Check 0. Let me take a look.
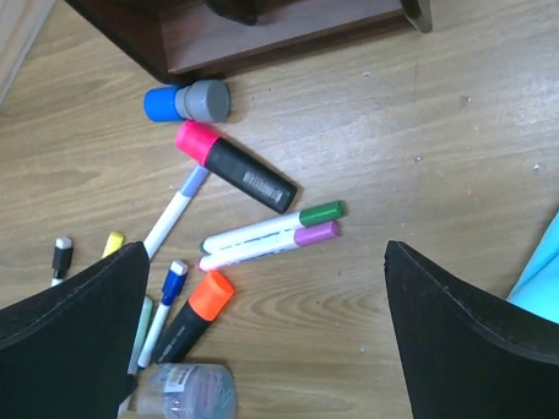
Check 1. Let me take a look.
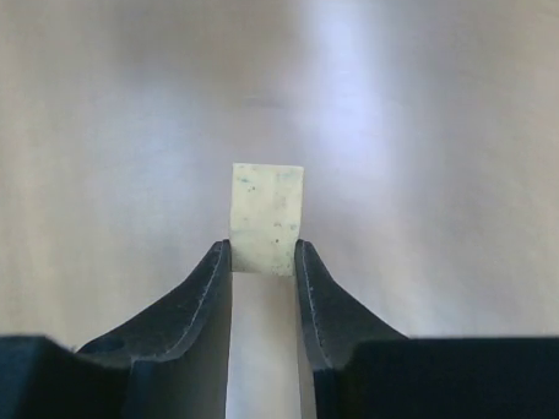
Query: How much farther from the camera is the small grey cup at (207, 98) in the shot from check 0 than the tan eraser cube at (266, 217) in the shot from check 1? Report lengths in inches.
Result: 7.9 inches
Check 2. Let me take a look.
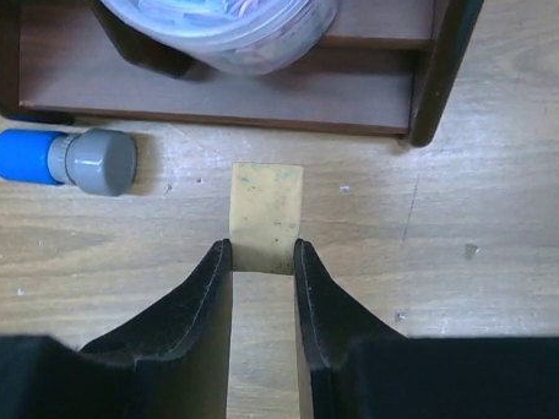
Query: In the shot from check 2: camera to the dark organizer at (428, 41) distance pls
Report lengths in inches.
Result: 5.8 inches
